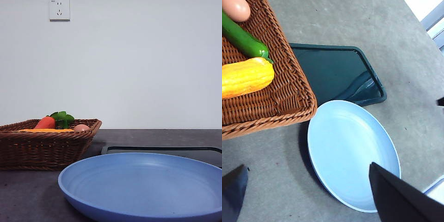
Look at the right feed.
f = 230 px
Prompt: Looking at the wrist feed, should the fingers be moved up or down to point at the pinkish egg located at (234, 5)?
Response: up

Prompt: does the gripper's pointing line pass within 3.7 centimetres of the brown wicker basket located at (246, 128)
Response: no

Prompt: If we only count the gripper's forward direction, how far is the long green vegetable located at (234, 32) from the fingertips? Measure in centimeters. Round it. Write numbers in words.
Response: twenty-nine centimetres

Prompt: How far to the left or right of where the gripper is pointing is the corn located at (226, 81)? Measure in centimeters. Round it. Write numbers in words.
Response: left: eleven centimetres

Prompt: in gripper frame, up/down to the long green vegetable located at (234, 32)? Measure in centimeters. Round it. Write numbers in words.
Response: up: six centimetres

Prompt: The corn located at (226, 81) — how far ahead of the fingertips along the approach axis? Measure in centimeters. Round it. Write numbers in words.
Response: nineteen centimetres

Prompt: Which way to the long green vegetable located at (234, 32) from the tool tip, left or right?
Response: left

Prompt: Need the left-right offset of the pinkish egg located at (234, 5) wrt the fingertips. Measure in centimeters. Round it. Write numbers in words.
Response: left: thirteen centimetres

